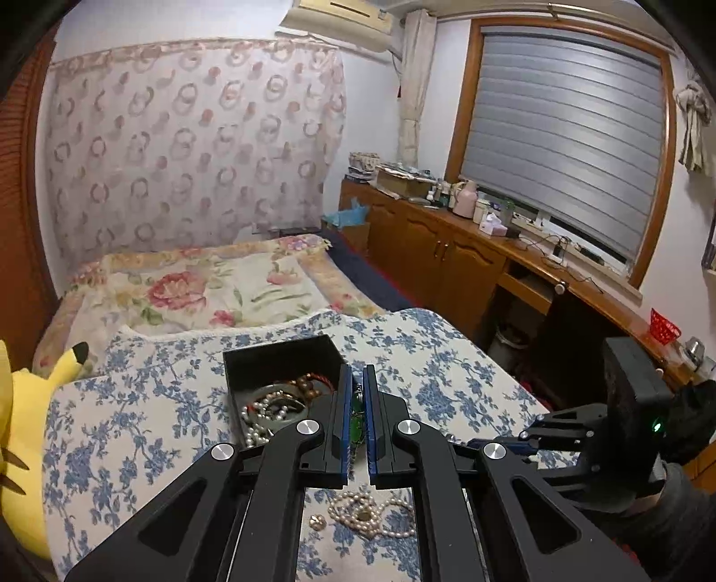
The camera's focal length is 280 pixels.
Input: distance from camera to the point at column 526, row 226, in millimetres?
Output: 1415 mm
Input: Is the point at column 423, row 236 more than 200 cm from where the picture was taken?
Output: no
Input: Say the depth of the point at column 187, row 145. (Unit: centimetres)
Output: 134.1 cm
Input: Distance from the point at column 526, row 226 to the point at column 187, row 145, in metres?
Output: 2.245 m
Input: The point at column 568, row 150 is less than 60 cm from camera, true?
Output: no
